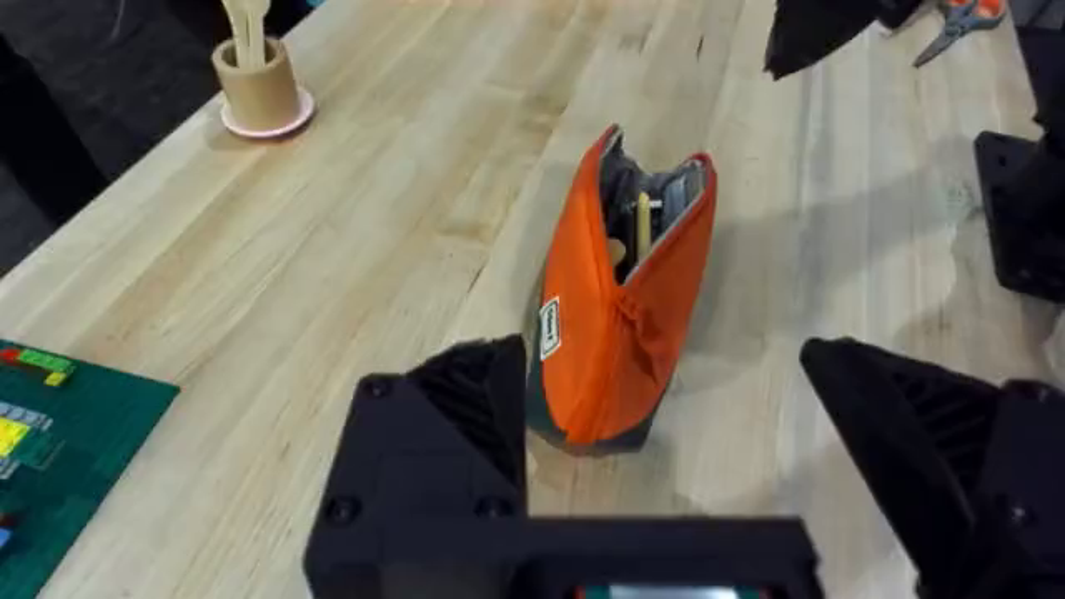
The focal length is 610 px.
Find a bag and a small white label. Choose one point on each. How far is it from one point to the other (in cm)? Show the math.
Bag: pixel (616, 306), depth ≈ 32.1 cm
Small white label: pixel (549, 313), depth ≈ 37.9 cm
Gap in the image plane ≈ 3.3 cm
Depth gap = 37.9 − 32.1 = 5.8 cm
Total distance = √(gap in the image plane² + depth gap²) = √(3.3² + 5.8²) = 6.7 cm
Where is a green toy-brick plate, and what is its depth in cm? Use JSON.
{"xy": [105, 406], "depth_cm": 37.4}
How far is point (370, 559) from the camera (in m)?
0.099
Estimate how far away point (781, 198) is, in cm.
52.0
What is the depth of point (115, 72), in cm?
196.8
